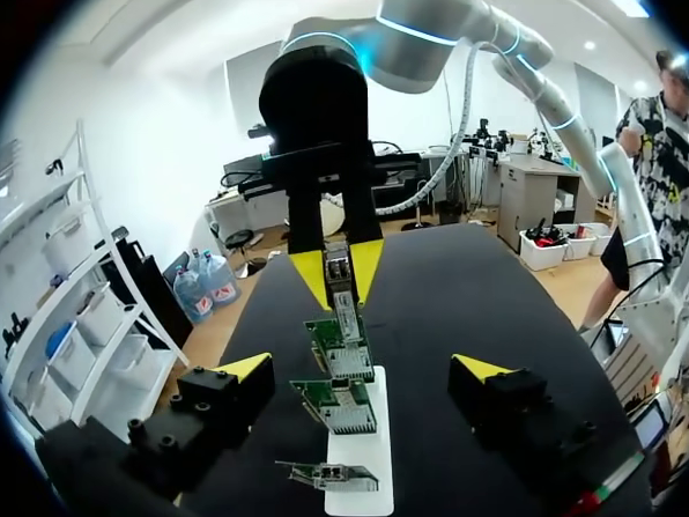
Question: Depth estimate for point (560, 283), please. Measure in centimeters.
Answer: 127.2 centimeters

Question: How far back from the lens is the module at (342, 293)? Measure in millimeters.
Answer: 141 millimeters

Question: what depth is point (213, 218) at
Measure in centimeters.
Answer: 257.4 centimeters

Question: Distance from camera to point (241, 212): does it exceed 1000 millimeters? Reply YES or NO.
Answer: YES

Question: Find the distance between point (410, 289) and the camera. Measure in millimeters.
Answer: 499 millimeters

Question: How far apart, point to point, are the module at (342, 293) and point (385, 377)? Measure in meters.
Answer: 0.255 meters

